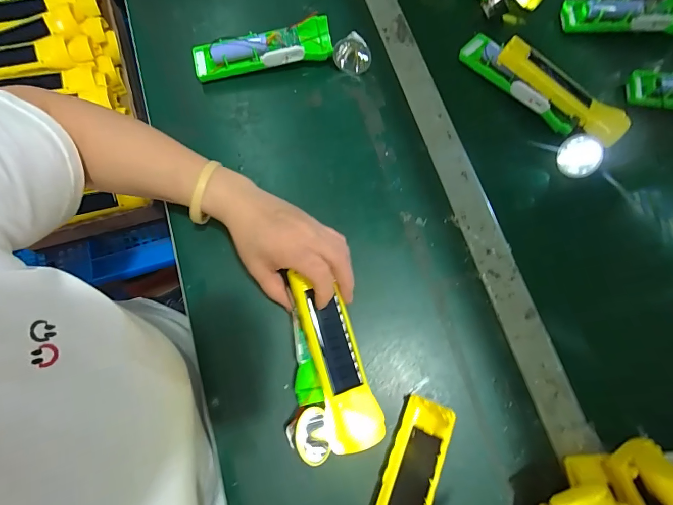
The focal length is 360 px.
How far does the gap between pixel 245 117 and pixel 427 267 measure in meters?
0.269

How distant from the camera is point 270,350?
35.5cm

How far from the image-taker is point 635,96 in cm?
44.0

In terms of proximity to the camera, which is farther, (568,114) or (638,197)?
(638,197)

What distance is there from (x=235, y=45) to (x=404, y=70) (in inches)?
7.91

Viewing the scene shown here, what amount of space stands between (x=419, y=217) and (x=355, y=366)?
0.571 ft

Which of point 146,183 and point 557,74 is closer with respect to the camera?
point 146,183

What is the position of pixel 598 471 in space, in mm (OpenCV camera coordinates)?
(229, 191, 311)

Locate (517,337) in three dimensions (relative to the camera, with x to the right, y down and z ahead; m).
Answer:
(0.180, 0.085, 0.356)

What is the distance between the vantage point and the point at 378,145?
0.411 m

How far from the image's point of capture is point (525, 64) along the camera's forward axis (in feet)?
1.341

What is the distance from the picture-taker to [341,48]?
1.342 feet

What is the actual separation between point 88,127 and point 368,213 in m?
0.274

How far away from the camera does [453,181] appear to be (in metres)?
0.403

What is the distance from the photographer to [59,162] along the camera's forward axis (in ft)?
0.927

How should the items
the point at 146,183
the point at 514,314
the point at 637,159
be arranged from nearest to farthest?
the point at 146,183
the point at 514,314
the point at 637,159

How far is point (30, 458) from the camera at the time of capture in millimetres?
171

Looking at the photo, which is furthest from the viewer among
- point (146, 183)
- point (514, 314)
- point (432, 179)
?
point (432, 179)

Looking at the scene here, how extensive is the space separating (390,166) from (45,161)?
1.032 feet

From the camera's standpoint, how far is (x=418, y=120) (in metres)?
0.424

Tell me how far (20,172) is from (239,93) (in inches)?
9.87

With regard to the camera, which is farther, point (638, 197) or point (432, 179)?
point (638, 197)

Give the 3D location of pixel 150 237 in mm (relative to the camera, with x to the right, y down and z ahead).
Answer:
(-304, -24, 585)
